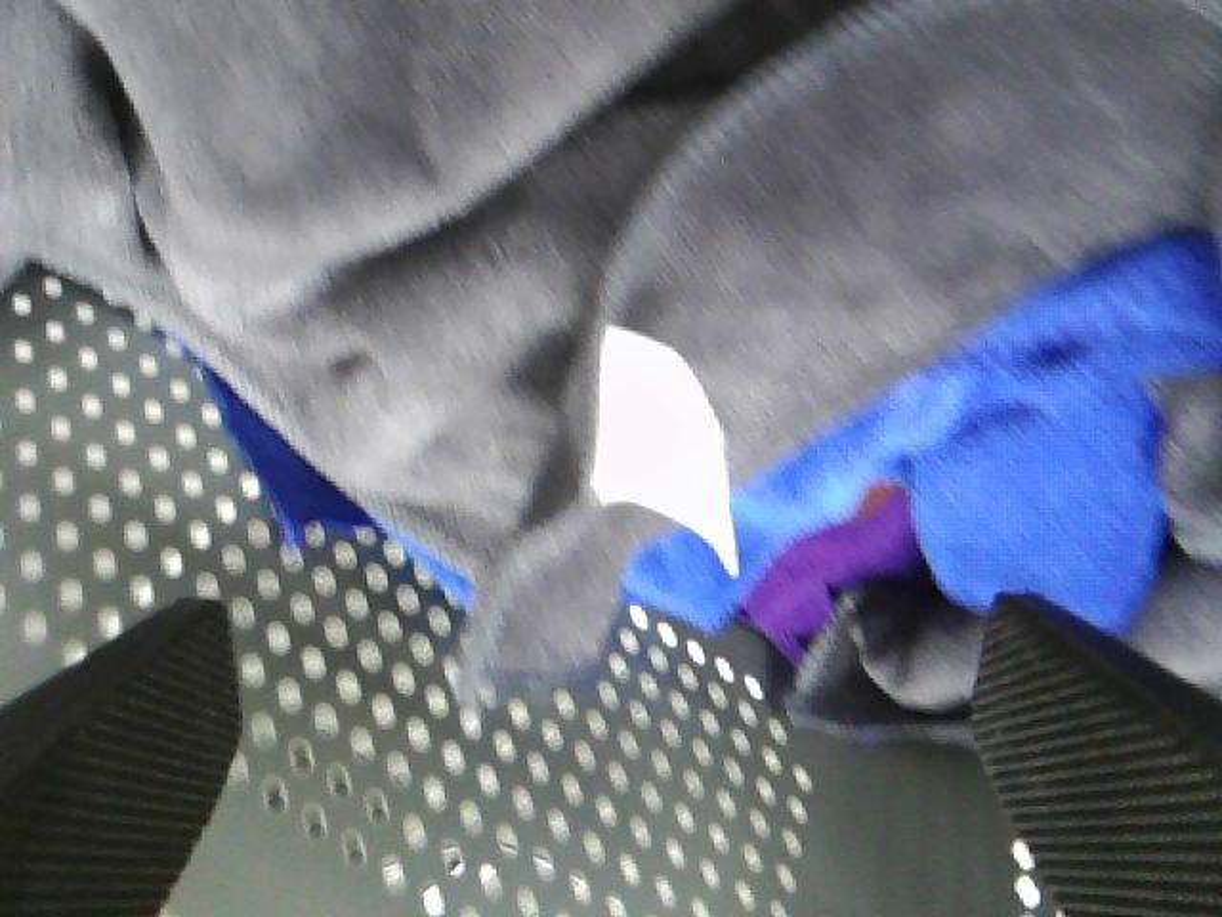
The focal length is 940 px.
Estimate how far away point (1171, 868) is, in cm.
8.5
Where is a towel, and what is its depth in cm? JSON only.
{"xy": [384, 287], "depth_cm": 18.1}
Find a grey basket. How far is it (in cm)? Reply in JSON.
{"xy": [384, 747], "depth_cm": 24.2}
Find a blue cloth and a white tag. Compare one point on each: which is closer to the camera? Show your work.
Blue cloth: at (1012, 478), depth ~ 20.0 cm
White tag: at (657, 438), depth ~ 17.1 cm
Depths: 17.1 < 20.0
Answer: white tag
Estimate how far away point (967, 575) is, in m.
0.217
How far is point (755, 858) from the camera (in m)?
0.273
